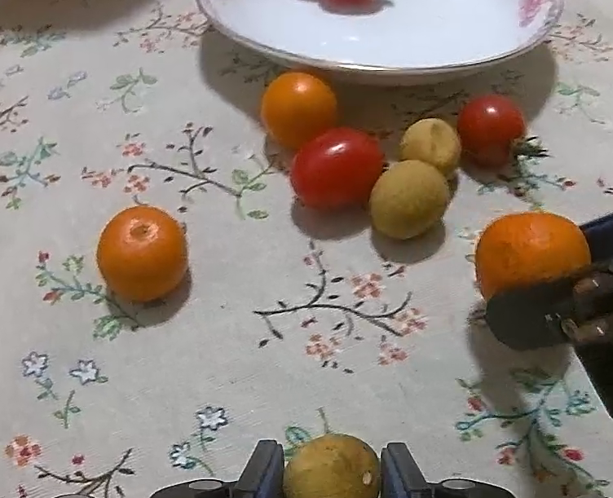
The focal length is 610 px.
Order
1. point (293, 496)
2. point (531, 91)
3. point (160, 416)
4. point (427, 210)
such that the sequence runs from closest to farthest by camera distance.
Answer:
point (293, 496) < point (160, 416) < point (427, 210) < point (531, 91)

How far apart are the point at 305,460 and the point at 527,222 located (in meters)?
0.097

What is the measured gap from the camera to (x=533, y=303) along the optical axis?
0.519 feet

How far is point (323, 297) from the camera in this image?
8.29 inches

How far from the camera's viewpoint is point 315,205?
22.4cm

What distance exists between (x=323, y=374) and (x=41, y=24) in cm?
28.2

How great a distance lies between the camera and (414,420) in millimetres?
182

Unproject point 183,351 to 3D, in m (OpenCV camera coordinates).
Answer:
(-0.041, 0.033, 0.198)

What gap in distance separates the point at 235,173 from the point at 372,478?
14.6cm

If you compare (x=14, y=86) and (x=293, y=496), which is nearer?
(x=293, y=496)

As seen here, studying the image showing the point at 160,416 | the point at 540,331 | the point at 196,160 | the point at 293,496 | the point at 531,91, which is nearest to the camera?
the point at 293,496

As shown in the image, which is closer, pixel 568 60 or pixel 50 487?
pixel 50 487

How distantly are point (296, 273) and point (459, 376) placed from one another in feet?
0.222

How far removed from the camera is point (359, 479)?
0.448 feet

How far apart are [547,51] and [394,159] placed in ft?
0.412

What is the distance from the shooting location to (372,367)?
19.3cm

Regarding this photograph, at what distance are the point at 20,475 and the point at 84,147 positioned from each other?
148 mm

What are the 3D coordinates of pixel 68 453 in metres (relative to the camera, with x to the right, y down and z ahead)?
(-0.076, 0.063, 0.175)

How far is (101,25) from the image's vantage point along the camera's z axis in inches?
12.76

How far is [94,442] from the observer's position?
0.177 metres

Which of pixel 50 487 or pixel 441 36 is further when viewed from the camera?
pixel 441 36

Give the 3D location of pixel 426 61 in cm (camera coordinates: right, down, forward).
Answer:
(5.7, -9.1, 28.1)

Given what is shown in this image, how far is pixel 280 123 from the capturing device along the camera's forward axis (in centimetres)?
23.8
